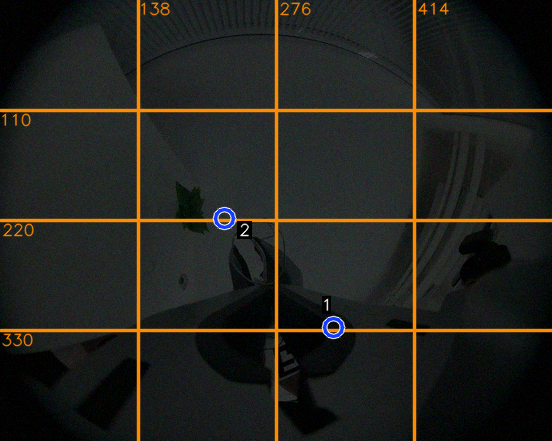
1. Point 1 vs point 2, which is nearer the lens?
point 1
